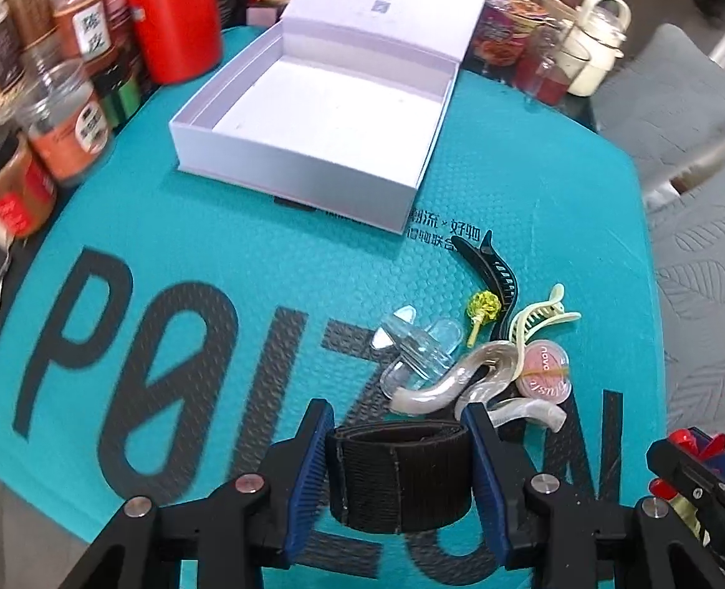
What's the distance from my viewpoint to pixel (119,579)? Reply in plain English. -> The estimated depth of pixel (119,579) from the camera is 4.8 cm.
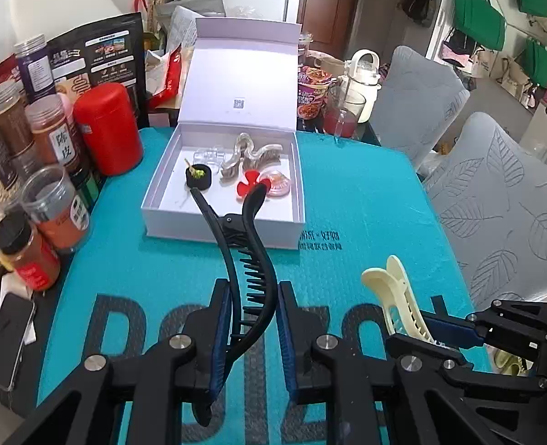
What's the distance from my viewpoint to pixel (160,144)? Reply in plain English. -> The estimated depth of pixel (160,144) from the camera is 51.2 cm.
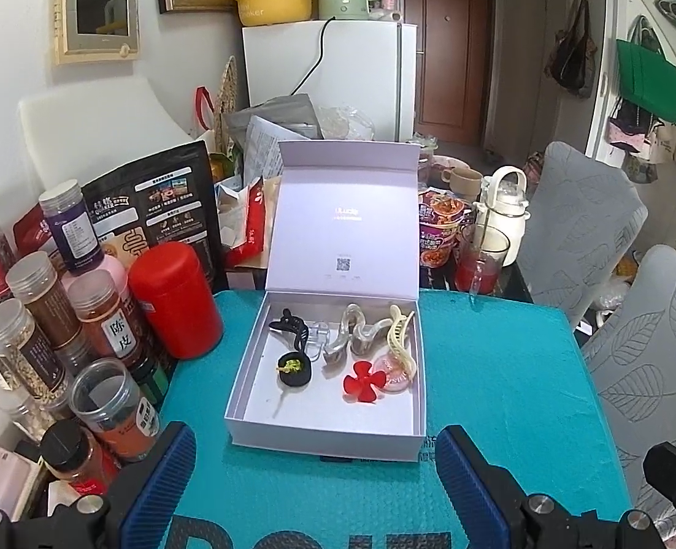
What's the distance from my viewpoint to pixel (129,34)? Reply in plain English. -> The estimated depth of pixel (129,34) from the camera is 52.4 cm.
